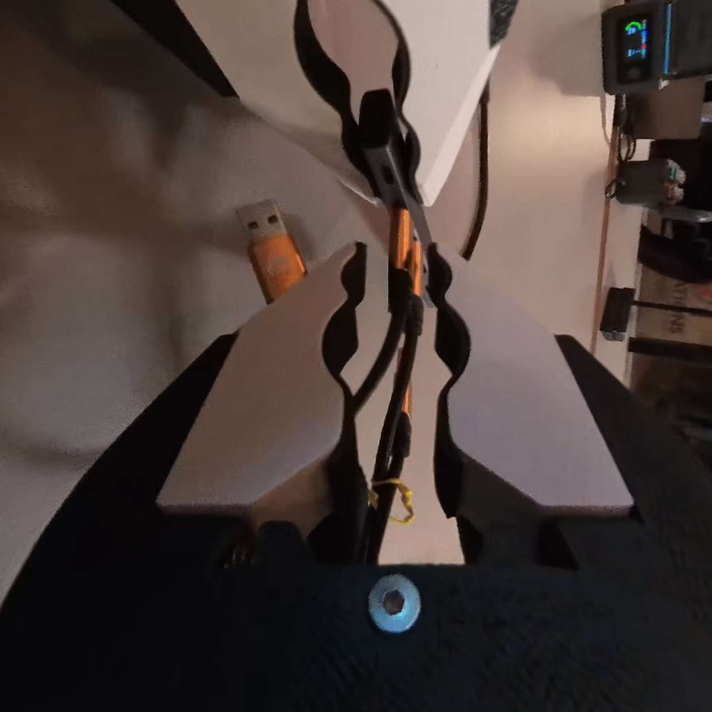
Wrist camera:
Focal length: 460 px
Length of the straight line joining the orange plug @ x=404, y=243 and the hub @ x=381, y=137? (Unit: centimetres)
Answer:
Best guess: 3.1 centimetres.
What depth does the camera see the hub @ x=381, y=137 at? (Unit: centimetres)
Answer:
11.3 centimetres from the camera.
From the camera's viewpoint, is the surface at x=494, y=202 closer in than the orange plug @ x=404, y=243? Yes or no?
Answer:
No
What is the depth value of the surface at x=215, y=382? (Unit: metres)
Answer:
Close to 0.089 metres.
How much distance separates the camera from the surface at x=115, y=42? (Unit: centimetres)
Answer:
Looks like 12.1 centimetres.
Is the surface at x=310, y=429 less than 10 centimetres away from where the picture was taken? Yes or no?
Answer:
Yes
